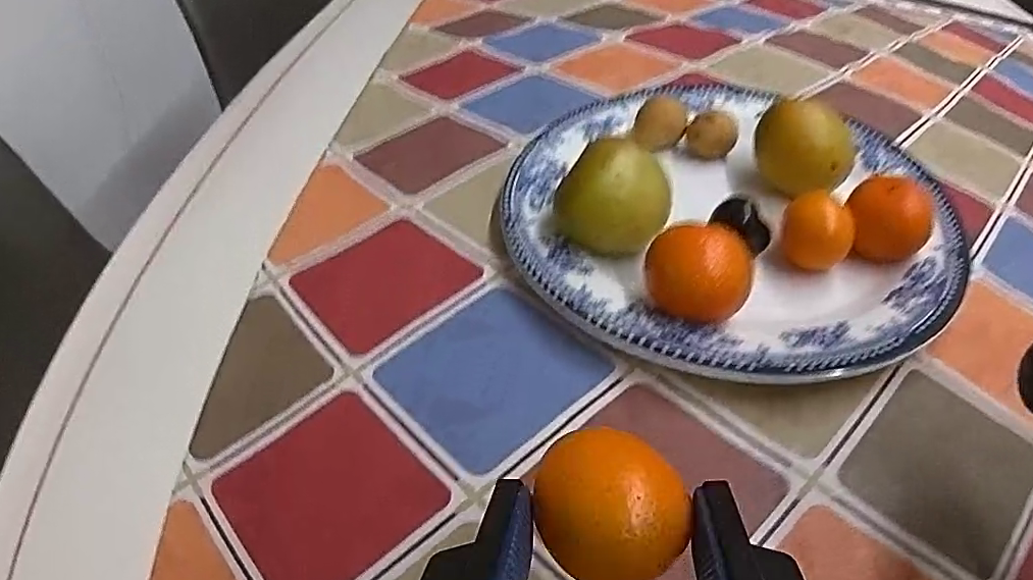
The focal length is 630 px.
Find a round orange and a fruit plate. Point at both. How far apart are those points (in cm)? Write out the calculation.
Round orange: pixel (609, 505), depth ≈ 10.8 cm
Fruit plate: pixel (859, 316), depth ≈ 23.3 cm
Difference across the image ≈ 10.5 cm
Depth difference = 23.3 - 10.8 = 12.5 cm
Distance = sqrt(difference across the image^2 + depth difference^2) = sqrt(10.5^2 + 12.5^2) = 16.3 cm
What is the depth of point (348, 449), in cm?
20.3
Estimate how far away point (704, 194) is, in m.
0.30
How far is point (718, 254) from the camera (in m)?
0.22
